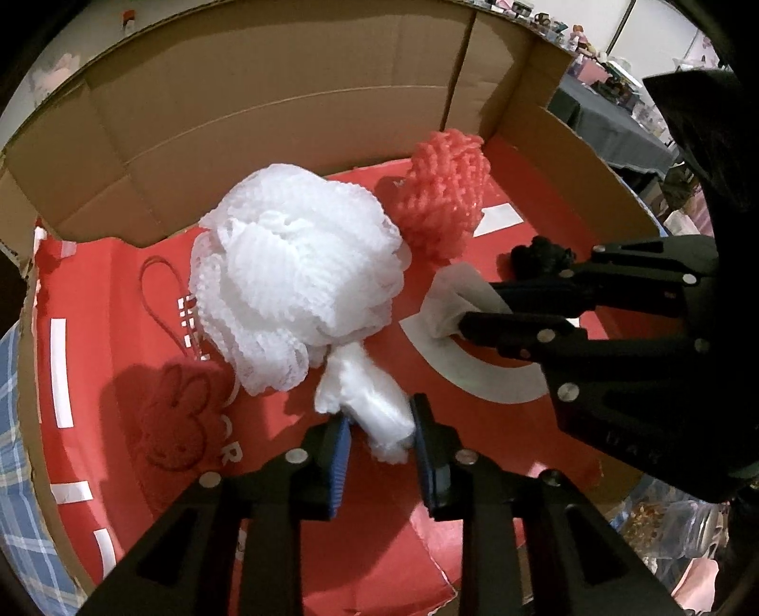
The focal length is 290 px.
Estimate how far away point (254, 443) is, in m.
0.119
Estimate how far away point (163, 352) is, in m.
0.127
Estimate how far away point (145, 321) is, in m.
0.128
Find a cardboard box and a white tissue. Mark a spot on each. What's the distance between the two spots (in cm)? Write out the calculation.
Cardboard box: pixel (196, 112), depth ≈ 9.4 cm
White tissue: pixel (354, 388), depth ≈ 9.6 cm
Difference across the image ≈ 15.6 cm
Depth difference = 9.6 − 9.4 = 0.2 cm
Straight-line distance = √(difference across the image² + depth difference²) = √(15.6² + 0.2²) = 15.6 cm
